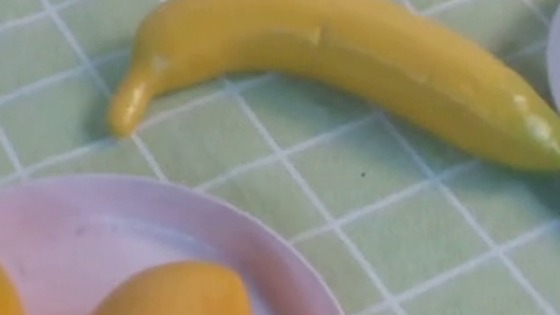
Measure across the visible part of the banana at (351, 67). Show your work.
True size ≈ 15.5 cm
Endpoints: (133, 49), (527, 83)
Apparent size = sqrt((527 - 133)^2 + (83 - 49)^2) = 395 px
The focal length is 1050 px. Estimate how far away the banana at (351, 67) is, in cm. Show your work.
Depth = focal length * true size / apparent size = 1050 * 15.5 / 395 = 41.2 cm
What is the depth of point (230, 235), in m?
0.392
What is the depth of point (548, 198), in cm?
41.3
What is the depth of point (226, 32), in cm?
42.2
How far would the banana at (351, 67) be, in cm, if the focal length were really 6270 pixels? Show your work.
Depth = focal length * true size / apparent size = 6270 * 15.5 / 395 = 246.0 cm
